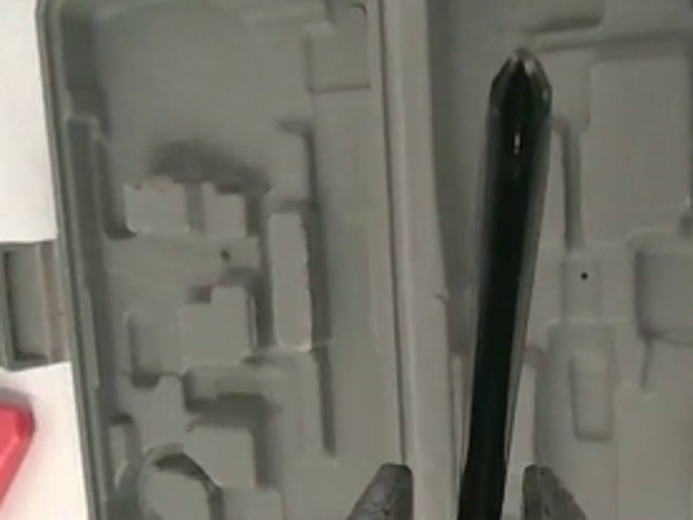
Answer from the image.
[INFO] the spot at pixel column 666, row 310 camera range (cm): 24.3
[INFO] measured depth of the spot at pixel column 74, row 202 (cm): 33.5
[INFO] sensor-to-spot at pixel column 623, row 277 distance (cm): 24.7
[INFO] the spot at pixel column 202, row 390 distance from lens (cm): 32.5
